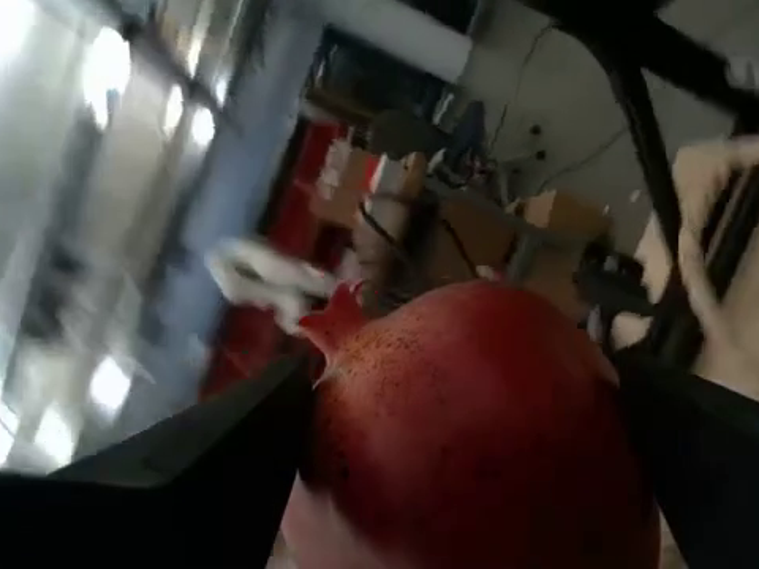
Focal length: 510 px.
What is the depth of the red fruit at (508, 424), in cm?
9.2
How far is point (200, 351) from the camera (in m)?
3.765
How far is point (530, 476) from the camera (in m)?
0.084
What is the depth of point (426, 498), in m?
0.082
